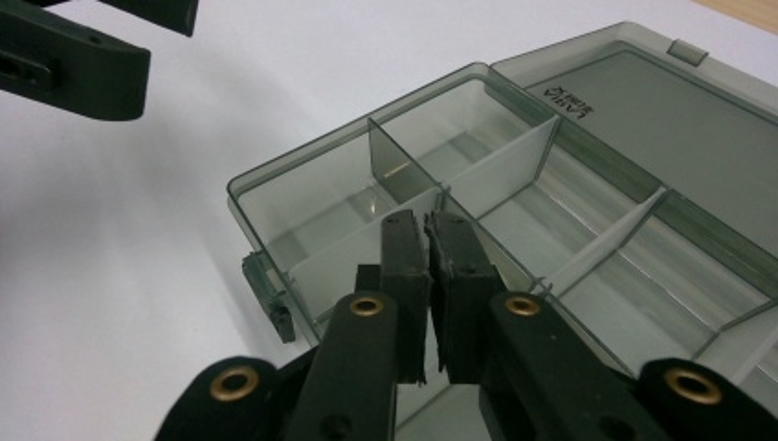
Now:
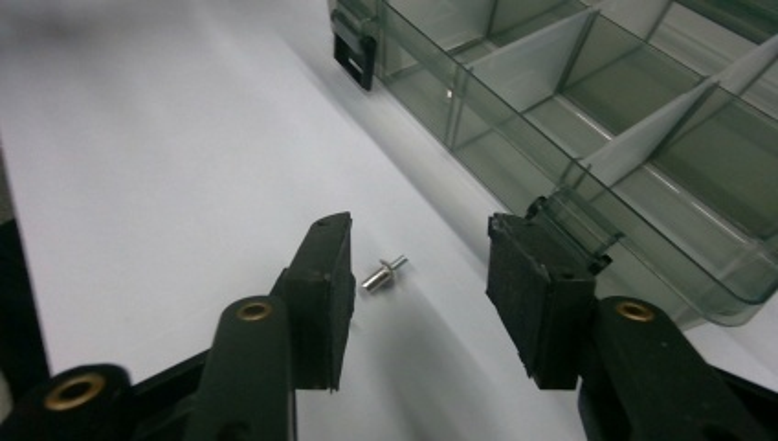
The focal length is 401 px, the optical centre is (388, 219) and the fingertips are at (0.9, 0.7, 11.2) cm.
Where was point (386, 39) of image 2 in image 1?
[298, 305]
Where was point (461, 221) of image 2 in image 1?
out of view
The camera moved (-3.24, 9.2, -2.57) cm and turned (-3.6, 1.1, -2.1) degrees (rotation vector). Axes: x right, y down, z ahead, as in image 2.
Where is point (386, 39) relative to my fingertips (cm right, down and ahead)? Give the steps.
In image 1: (298, 305)
Lens distortion: small
Corrected for the turn = (298, 305) rotated by (3.6, -1.1, 2.1) degrees = (288, 276)
Parallax in y = 276 - 39 = 237 px
Pixels from centre = 276 - 219 = 57 px
Depth = (focal length × move down - pixels from centre × move ahead) / parallax = (401 × 9.2 - 57 × (-2.57)) / 237 = (3689.2 - (-146.49)) / 237 = 3835.69 / 237 = 16.2 cm
Right of the camera = (x - centre x) × depth / focal length = (386 - 388) × 16.2 / 401 = -0.1 cm
Down from the camera = (y - centre y) × depth / focal length = (39 - 219) × 16.2 / 401 = -7.3 cm
From the fingertips = (right, down, depth) - fingertips = (-0.1, -7.3, 16.2) - (0.9, 0.7, 11.2) = (-1.0, -8.0, 5.0) cm
Would the fingertips close on that exact spot? no
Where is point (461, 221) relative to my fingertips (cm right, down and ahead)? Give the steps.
In image 1: out of view, so can't triangulate
Estimated depth ≈ 14.8 cm
Right of the camera = (x - centre x) × depth / focal length = (461 - 388) × 14.8 / 401 = 2.7 cm
Down from the camera = (y - centre y) × depth / focal length = (221 - 219) × 14.8 / 401 = 0.1 cm
From the fingertips = (right, down, depth) - fingertips = (2.7, 0.1, 14.8) - (0.9, 0.7, 11.2) = (1.8, -0.6, 3.6) cm
Would the fingertips close on that exact spot? no
